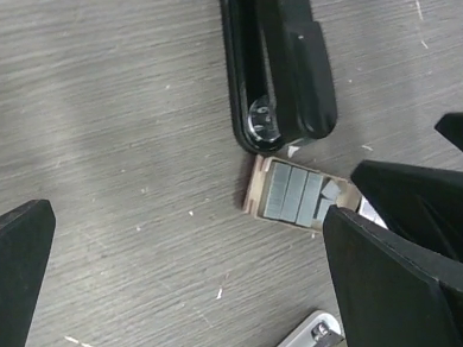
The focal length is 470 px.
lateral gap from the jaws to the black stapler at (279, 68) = Right 4.8 cm
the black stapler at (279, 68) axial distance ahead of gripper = 11.6 cm
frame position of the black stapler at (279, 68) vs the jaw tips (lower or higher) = Higher
